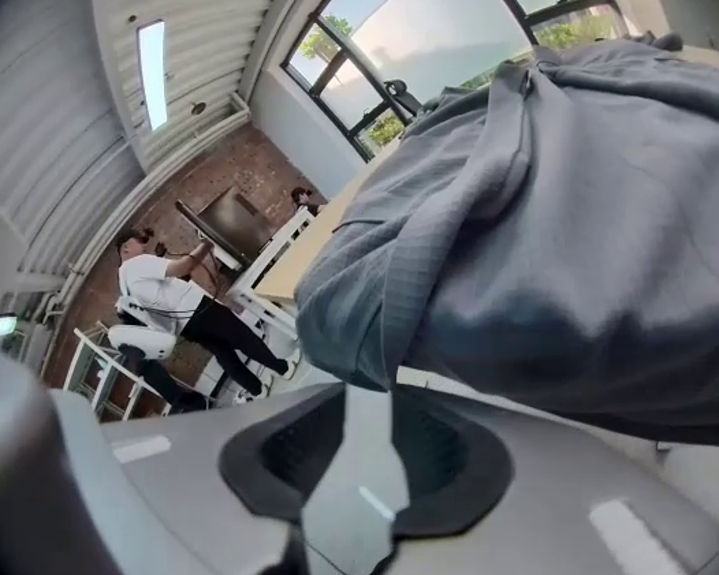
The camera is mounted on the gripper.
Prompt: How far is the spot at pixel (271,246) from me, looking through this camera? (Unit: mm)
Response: 1323 mm or so.

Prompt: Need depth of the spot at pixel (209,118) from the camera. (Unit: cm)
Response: I'd say 219.4 cm.

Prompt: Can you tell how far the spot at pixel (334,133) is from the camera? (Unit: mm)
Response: 2505 mm.

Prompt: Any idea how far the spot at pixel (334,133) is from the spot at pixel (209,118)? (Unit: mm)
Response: About 1982 mm apart.

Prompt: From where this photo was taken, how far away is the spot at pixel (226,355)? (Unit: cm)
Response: 128.7 cm, roughly.

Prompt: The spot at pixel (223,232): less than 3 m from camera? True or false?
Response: True.

